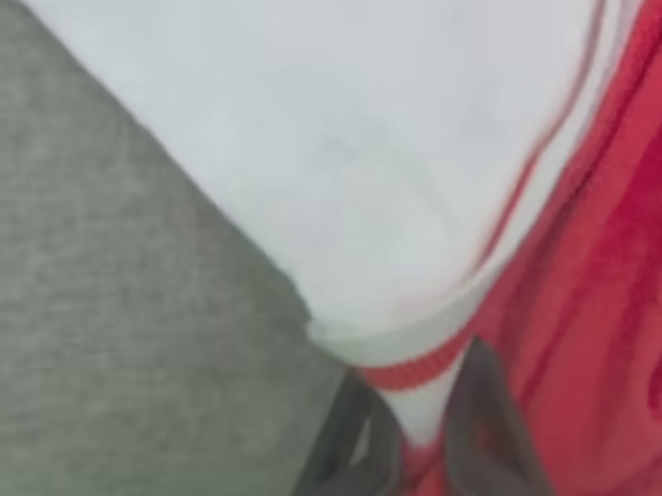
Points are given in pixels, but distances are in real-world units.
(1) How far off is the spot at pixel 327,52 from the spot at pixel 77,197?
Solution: The distance separating the spot at pixel 77,197 and the spot at pixel 327,52 is roughly 4.4 cm.
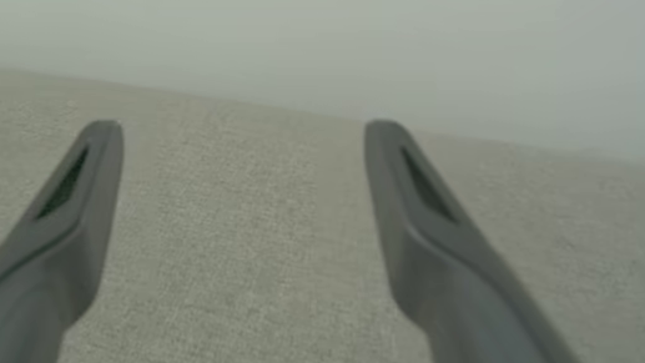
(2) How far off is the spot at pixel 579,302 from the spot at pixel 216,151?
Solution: The distance separating the spot at pixel 216,151 and the spot at pixel 579,302 is roughly 21.8 cm.
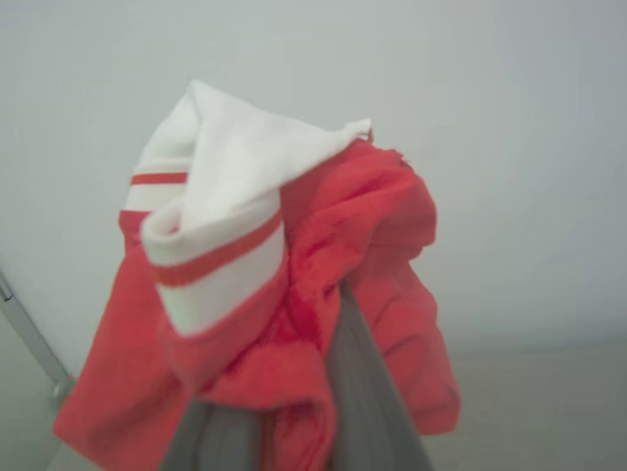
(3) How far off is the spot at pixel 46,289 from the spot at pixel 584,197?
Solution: The distance separating the spot at pixel 584,197 and the spot at pixel 46,289 is roughly 85.0 cm.
